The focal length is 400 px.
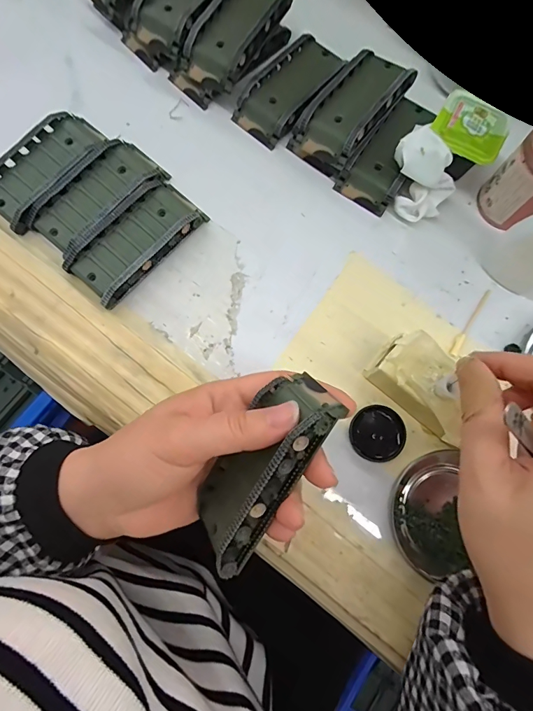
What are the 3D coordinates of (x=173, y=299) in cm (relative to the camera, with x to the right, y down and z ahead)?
(-6.5, -3.9, 28.0)

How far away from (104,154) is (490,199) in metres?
0.283

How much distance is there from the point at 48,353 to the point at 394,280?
0.807 ft

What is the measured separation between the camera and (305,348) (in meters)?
0.276

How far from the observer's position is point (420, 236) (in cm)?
29.8

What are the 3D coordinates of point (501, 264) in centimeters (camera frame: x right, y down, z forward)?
(16.6, -6.4, 28.1)

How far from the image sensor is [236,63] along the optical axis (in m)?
0.288

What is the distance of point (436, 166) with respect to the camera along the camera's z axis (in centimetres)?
27.1

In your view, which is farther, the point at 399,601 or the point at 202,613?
the point at 202,613

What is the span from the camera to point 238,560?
0.192 metres

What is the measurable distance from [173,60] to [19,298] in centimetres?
21.7

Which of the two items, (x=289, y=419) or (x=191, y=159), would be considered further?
(x=191, y=159)

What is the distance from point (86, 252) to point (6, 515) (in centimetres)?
16.6

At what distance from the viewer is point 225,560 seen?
0.605 ft

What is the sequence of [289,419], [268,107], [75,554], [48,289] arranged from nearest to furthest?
[289,419]
[75,554]
[48,289]
[268,107]

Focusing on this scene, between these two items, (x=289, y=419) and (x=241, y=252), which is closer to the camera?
(x=289, y=419)

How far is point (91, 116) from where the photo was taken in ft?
1.021

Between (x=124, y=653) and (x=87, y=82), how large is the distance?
385 millimetres

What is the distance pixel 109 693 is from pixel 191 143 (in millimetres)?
339

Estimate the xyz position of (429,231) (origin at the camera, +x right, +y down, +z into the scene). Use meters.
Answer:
(0.123, -0.094, 0.299)

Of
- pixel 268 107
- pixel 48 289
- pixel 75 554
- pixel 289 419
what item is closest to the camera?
pixel 289 419

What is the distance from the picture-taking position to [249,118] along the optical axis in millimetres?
310

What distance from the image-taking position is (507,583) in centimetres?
16.6
